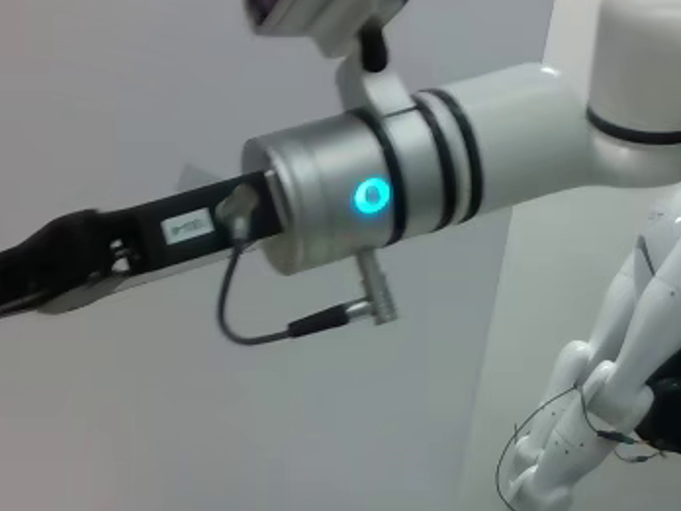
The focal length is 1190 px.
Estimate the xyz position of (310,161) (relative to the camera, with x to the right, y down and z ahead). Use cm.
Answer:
(-1.3, -4.1, 51.9)

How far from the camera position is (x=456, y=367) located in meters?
0.782

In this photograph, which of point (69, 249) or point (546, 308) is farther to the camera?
point (546, 308)

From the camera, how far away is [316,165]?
0.519 meters

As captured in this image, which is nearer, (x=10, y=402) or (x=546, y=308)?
(x=10, y=402)

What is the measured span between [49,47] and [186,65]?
0.093 meters

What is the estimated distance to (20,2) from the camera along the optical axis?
0.803 m

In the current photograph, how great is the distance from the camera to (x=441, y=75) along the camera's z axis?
785 mm

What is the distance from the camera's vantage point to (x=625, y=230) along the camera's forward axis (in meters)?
2.506

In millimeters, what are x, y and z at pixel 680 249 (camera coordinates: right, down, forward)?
(530, -7, 1905)

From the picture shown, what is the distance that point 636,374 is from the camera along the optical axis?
6.163ft

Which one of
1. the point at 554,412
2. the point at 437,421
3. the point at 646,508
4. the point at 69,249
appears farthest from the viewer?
the point at 646,508

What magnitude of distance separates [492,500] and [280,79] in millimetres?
1700

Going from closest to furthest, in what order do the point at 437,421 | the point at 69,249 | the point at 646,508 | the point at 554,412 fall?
the point at 69,249 → the point at 437,421 → the point at 554,412 → the point at 646,508

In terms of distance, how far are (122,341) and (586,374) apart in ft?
4.454

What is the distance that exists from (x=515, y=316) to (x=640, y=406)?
65.5 centimetres

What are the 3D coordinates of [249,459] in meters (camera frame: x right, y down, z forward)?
(-0.061, 0.137, 0.792)

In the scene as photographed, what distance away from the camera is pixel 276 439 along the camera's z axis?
791 millimetres

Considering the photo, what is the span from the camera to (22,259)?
0.496 m

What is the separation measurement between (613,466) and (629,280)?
565 mm

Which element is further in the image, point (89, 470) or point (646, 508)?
point (646, 508)

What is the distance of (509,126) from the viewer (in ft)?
1.784

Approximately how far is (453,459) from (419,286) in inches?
4.57
